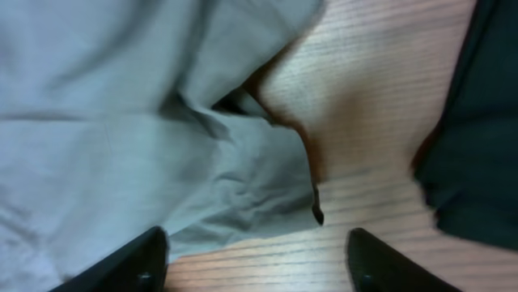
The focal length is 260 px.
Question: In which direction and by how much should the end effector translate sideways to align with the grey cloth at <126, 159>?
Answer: That's 4.3 inches to the left.

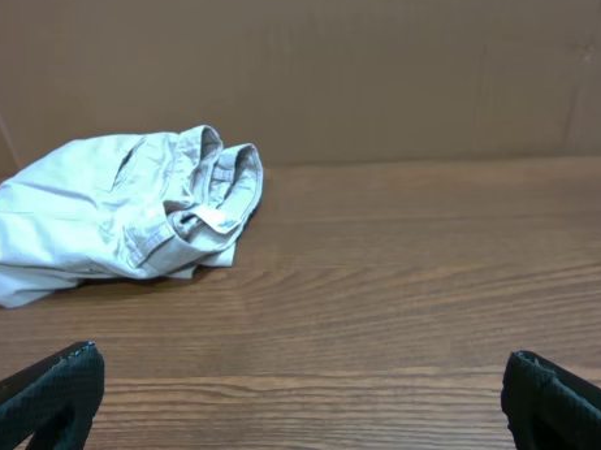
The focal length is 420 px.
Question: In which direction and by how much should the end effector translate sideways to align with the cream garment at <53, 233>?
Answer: That's 8.7 inches to the left.

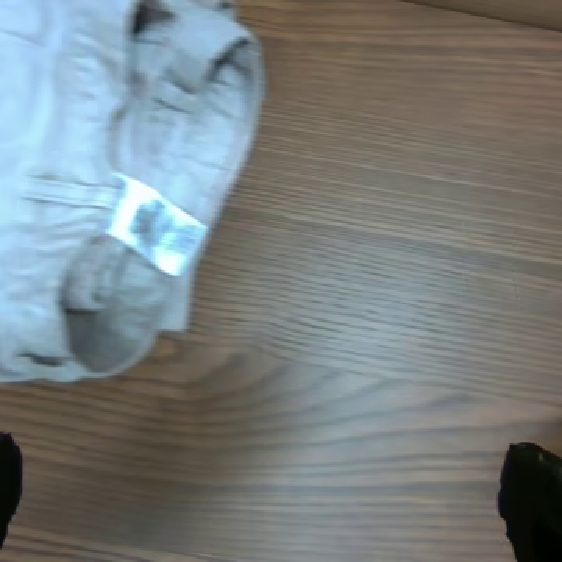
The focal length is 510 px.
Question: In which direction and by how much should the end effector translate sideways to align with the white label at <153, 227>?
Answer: That's 2.5 inches to the left.

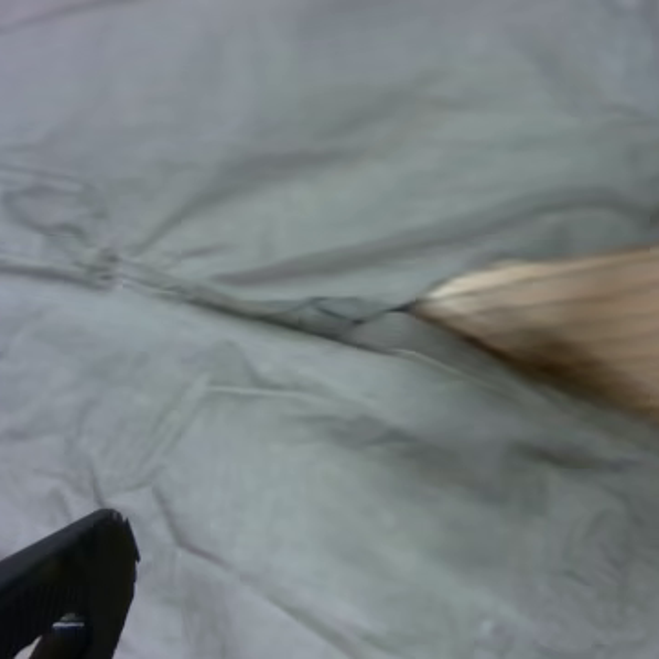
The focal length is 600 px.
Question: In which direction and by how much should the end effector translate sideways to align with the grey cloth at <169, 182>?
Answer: That's 4.6 inches to the left.

